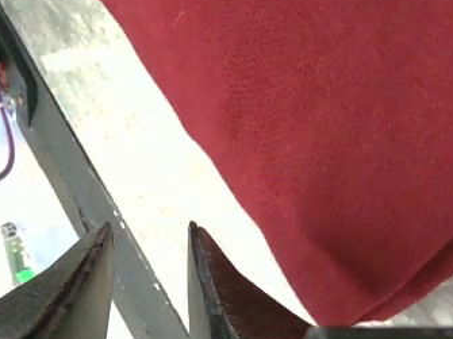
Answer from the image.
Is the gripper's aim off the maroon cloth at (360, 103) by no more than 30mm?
No
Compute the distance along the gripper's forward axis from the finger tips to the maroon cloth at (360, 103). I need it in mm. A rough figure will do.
31mm
